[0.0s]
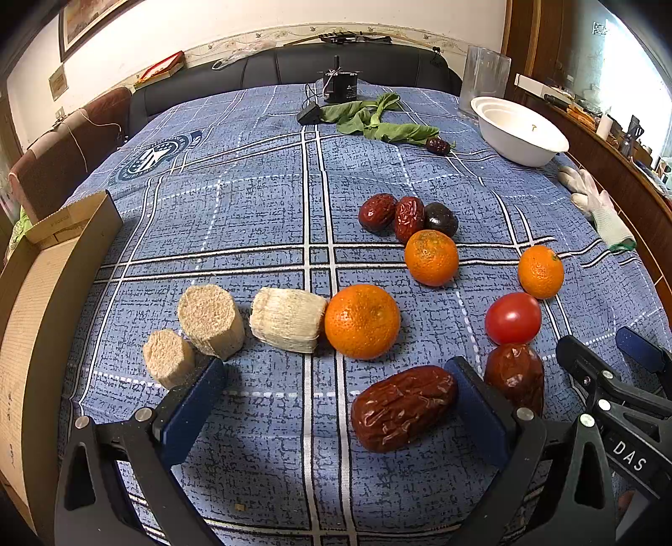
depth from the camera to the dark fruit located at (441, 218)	14.9 centimetres
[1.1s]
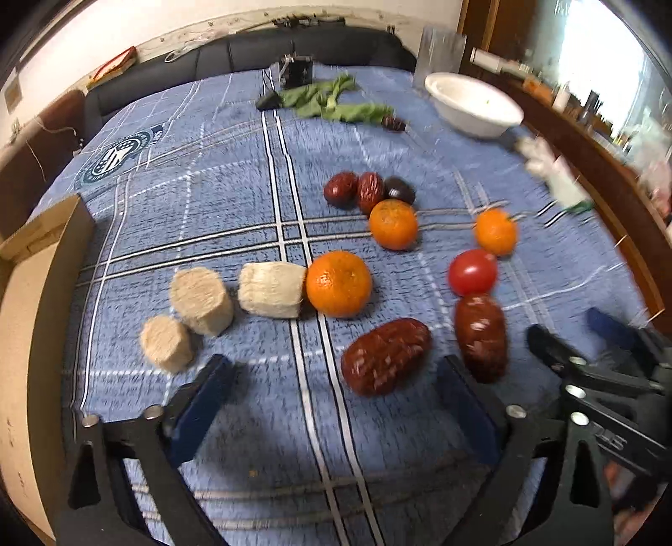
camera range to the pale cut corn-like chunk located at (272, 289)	11.4 centimetres
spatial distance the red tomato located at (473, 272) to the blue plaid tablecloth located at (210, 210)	18.0 centimetres
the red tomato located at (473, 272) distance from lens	12.7 centimetres
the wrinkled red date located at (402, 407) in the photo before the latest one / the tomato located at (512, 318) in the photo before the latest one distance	6.9 centimetres
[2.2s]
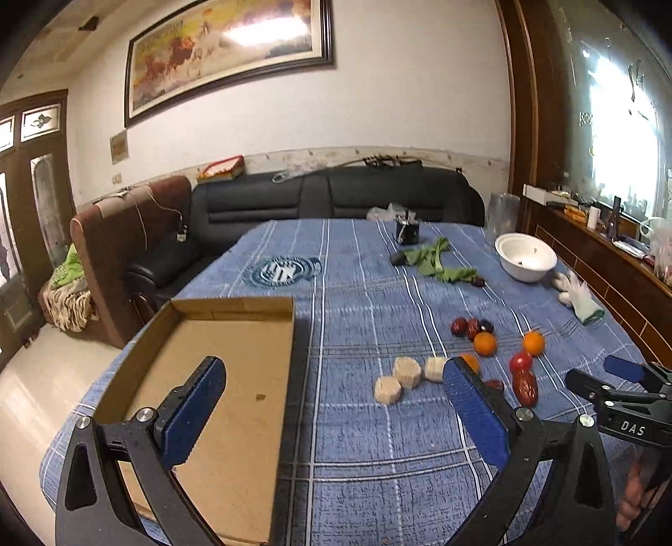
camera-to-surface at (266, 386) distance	25.9 centimetres
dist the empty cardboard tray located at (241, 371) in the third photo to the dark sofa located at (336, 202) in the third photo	123.5 centimetres
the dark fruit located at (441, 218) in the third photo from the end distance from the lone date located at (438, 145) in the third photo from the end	13.9 centimetres
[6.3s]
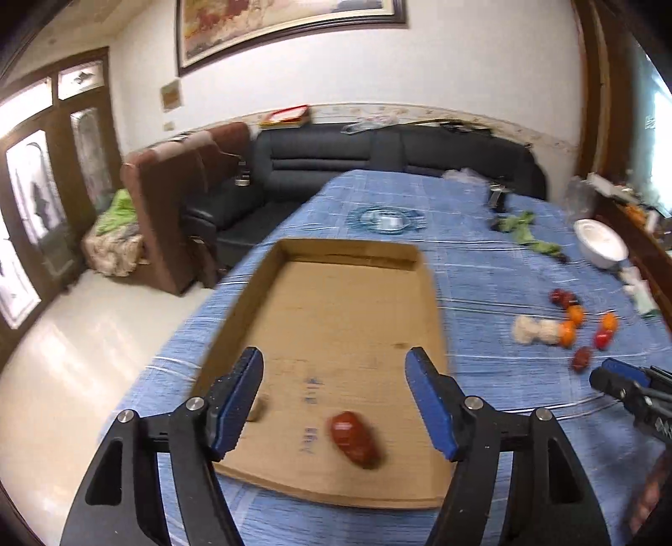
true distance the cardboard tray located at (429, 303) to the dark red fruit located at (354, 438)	17.2 centimetres
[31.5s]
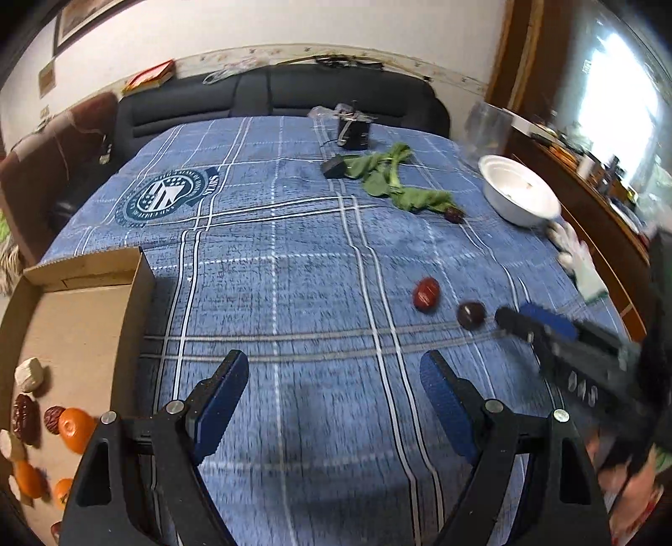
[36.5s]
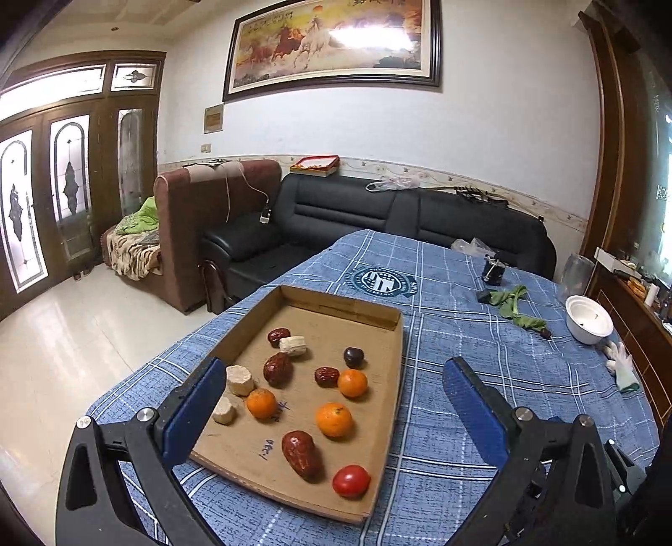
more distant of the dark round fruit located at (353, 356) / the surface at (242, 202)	the surface at (242, 202)
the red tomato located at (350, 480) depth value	16.5 centimetres
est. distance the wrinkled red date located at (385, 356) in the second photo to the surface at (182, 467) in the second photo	11.1 centimetres
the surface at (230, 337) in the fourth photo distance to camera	24.4 centimetres
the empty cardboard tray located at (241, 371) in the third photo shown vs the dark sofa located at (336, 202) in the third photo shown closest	the empty cardboard tray
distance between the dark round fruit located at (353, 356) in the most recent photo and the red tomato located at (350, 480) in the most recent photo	16.5 centimetres
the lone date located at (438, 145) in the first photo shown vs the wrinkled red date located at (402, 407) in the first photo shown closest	the wrinkled red date
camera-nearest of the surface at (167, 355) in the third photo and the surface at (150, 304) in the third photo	the surface at (167, 355) in the third photo
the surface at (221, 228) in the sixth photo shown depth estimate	144.3 centimetres
